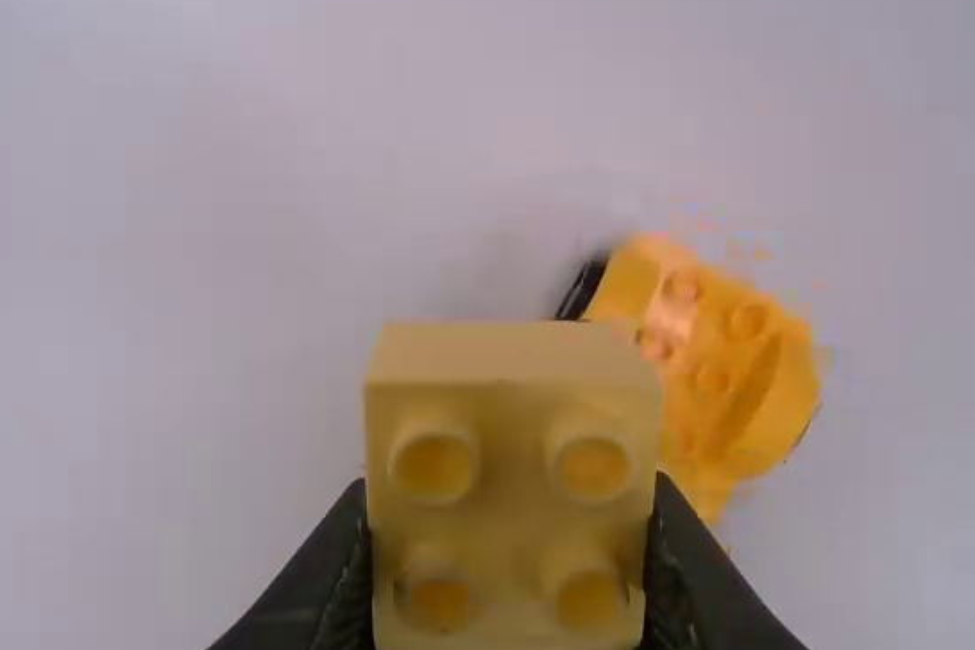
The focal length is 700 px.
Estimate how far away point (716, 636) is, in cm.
5.7
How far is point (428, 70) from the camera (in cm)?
18.5
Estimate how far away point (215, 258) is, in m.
0.187
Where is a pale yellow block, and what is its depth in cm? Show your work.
Pixel: (510, 430)
Edges: (370, 494), (652, 490)
Size in the image = sqrt((652 - 370)^2 + (494 - 490)^2) = 282 px
True size: about 3.4 cm
Distance from the camera = focal length * true size / size in the image = 700 * 3.4 / 282 = 8.4 cm
